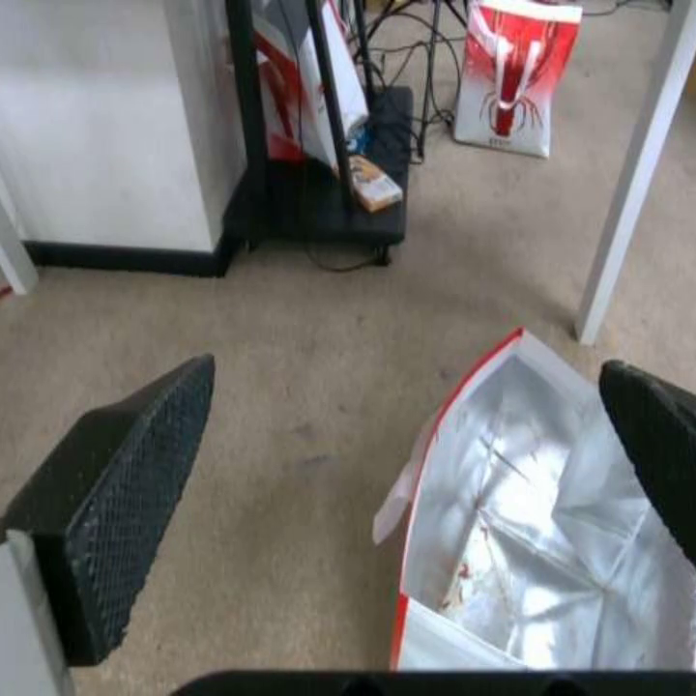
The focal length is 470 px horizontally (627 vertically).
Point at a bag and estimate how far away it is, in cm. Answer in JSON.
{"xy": [519, 40], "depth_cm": 127.5}
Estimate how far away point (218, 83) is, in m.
1.013
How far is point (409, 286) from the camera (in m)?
1.055
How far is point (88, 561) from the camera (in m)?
0.066
